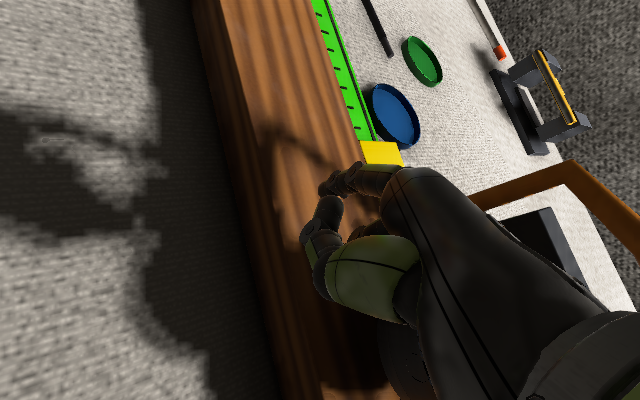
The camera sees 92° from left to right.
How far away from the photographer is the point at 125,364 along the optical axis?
0.647 ft

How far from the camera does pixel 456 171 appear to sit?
552mm

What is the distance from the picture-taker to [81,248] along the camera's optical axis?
0.670 feet

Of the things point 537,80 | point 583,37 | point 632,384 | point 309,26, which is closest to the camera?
point 632,384

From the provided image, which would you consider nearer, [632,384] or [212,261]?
[632,384]

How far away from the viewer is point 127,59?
0.878 feet

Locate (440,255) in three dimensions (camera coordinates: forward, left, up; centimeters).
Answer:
(8.8, -3.4, -1.6)

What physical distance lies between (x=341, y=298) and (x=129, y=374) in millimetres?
168

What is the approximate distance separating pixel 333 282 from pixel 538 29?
1.65 meters

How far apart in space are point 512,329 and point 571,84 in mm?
1567

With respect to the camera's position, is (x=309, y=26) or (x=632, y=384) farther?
(x=309, y=26)

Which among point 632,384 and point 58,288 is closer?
point 632,384

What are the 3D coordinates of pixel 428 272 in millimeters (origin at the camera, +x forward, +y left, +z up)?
(87, -31, -21)

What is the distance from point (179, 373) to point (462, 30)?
3.319 feet

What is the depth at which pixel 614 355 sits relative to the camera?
0.05 m

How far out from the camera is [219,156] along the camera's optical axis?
28.7 cm

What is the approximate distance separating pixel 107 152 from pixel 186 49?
13.8 centimetres

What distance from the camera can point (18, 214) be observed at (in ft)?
0.63

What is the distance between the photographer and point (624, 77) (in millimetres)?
1100

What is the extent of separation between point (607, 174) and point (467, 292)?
4.939 feet

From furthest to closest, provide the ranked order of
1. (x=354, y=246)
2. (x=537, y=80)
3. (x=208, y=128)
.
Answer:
(x=537, y=80) > (x=208, y=128) > (x=354, y=246)

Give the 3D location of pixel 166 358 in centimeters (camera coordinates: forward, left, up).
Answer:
(21.1, 10.5, -10.8)

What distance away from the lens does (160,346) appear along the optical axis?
0.21m
